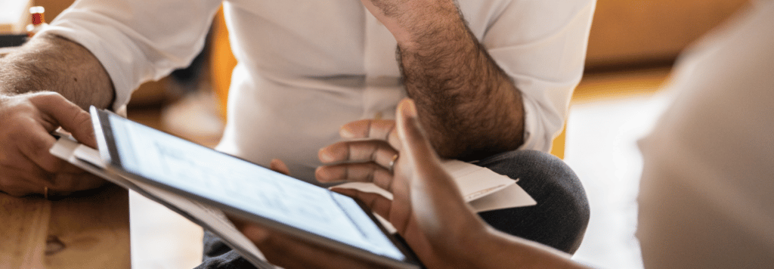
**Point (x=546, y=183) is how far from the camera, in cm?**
The depth is 66.0 cm.

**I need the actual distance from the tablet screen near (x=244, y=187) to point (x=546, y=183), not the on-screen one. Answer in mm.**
It comes to 324 mm.

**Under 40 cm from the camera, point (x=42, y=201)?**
No

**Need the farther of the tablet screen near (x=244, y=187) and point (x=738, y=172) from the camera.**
The more distant is the tablet screen near (x=244, y=187).

